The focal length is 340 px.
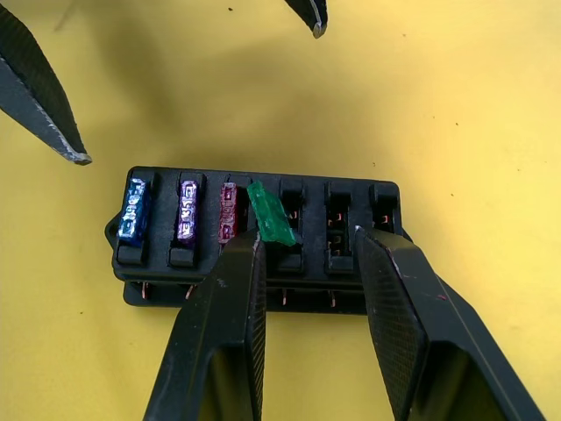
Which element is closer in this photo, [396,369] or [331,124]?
[396,369]

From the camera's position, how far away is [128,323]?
0.120 m

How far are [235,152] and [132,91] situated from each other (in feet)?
0.175

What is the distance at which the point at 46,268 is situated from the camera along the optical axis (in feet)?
0.400

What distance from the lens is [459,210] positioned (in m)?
0.145

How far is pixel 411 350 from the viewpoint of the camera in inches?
2.43

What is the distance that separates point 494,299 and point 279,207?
9.4cm

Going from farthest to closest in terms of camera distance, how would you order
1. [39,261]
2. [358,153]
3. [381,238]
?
1. [358,153]
2. [39,261]
3. [381,238]

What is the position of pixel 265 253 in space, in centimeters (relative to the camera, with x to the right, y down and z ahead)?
(-0.5, 1.2, 9.5)

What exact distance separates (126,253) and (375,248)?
0.073 metres

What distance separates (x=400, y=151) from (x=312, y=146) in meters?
0.039

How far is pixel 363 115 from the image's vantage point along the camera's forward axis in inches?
6.20

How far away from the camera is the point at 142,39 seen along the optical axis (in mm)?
160

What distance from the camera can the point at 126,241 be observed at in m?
0.105

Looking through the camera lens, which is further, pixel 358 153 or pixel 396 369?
pixel 358 153

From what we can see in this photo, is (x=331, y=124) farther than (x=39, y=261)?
Yes

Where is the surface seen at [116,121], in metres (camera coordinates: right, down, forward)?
(-0.070, -0.037, 0.144)

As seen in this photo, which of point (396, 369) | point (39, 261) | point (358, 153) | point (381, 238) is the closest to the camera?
point (396, 369)

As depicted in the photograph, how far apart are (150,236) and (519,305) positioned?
139mm

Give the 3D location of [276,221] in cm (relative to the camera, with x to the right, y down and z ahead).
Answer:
(-0.2, 0.3, 9.9)

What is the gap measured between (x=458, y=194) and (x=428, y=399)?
10.6 cm

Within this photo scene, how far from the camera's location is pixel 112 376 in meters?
0.113

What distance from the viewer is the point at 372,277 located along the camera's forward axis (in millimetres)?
87
